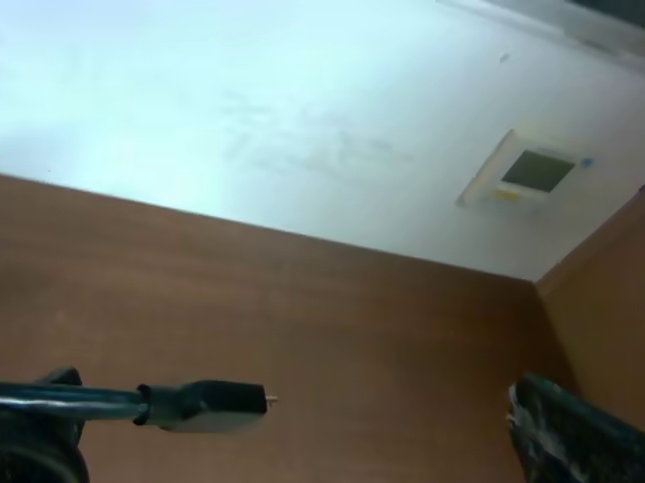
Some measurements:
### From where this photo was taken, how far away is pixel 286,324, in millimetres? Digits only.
565

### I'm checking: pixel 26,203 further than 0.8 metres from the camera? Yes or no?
No.

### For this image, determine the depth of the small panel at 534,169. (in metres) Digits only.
0.581

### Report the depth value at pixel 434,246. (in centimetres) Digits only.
71.0

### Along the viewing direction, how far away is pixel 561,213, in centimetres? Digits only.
66.3

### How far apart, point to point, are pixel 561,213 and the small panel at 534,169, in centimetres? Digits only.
12.5

